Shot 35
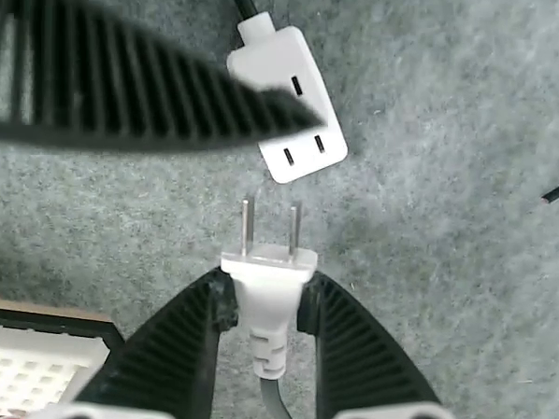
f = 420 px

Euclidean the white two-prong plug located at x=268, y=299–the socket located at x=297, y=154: 2.1 inches
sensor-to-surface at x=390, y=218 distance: 7.0 inches
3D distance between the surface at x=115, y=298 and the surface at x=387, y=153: 5.4 inches
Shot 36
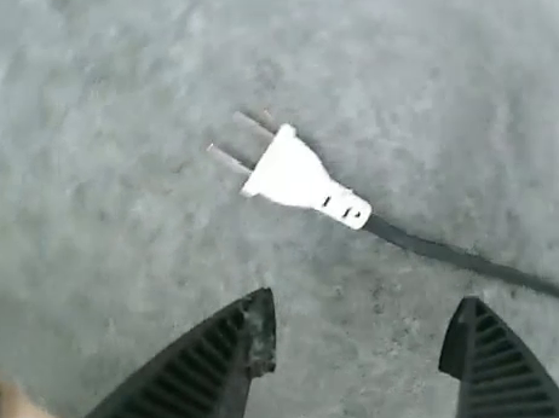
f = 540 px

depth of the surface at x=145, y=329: 6.8 inches
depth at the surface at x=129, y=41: 6.2 inches
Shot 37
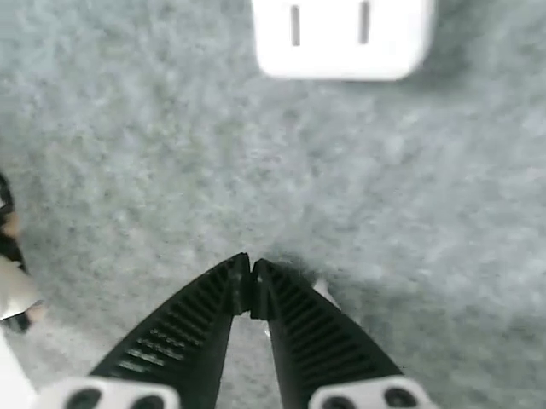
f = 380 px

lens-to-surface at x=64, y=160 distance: 5.6 inches
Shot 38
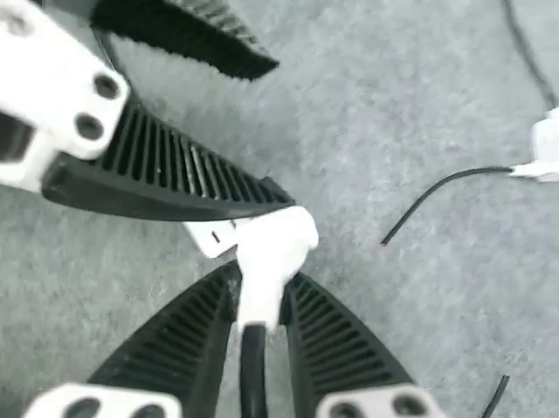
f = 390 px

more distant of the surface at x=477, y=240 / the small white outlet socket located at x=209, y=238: the surface at x=477, y=240
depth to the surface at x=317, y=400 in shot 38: 3.0 inches
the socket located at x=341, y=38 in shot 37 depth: 2.6 inches
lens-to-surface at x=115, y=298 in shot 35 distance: 7.7 inches
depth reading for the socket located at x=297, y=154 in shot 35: 5.9 inches
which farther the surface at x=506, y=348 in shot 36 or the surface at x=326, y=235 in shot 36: the surface at x=326, y=235 in shot 36
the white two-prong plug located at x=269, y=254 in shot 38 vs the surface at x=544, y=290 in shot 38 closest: the white two-prong plug located at x=269, y=254 in shot 38
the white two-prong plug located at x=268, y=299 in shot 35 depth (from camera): 4.8 inches
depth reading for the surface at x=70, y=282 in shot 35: 7.6 inches
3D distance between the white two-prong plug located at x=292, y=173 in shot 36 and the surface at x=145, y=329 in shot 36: 2.6 inches
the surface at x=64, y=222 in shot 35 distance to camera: 7.1 inches
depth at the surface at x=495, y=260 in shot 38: 11.1 inches
